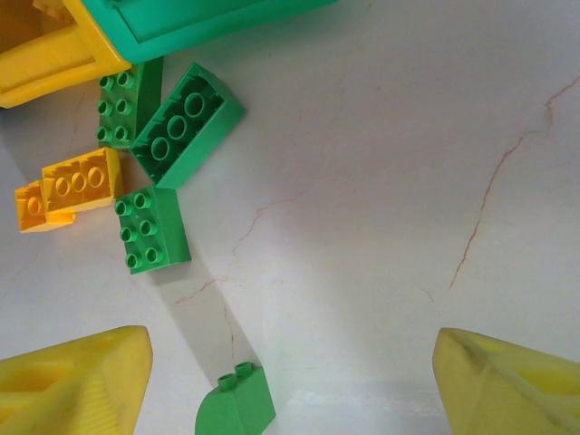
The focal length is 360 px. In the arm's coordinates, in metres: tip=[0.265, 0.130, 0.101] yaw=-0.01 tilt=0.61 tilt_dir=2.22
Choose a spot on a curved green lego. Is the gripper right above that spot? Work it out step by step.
Curved green lego: pixel (235, 410)
Spot straight below the gripper: (363, 286)
Gap right in the picture ~ -0.055 m
Gap up in the picture ~ -0.059 m
Picture right, in the arm's axes = (cos(yaw), sin(yaw)) = (cos(-0.01), sin(-0.01)) = (1.000, -0.010)
Picture up, in the arm's axes = (-sin(yaw), cos(yaw)) = (0.010, 1.000)
Move = gap right * picture right + gap up * picture up = -0.055 * (1.000, -0.010) + (-0.059) * (0.010, 1.000) = (-0.056, -0.058) m
Target = tip + move = (0.265, 0.130) + (-0.056, -0.058) = (0.209, 0.072) m
Length of the move = sqrt((-0.056)**2 + (-0.058)**2) = 0.081 m
Lined up (within 0.02 m)? 0.081 >= 0.02, so no
